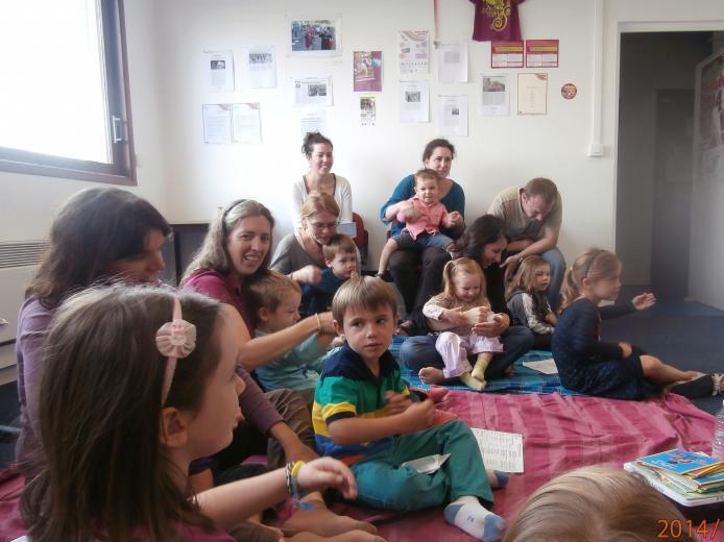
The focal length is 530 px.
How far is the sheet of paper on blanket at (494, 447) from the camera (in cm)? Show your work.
Opposite edges: (474, 436), (523, 437)
Real span ≈ 15.9 cm
Apparent span = √((523 - 474)² + (437 - 436)²) = 49 px
Distance from the camera = focal length · real span / apparent span = 530 · 15.9 / 49 = 172.0 cm
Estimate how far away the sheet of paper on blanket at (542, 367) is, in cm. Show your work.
Opposite edges: (522, 366), (555, 363)
Real span ≈ 17.1 cm
Apparent span = √((555 - 522)² + (366 - 363)²) = 33 px
Distance from the camera = focal length · real span / apparent span = 530 · 17.1 / 33 = 274.6 cm
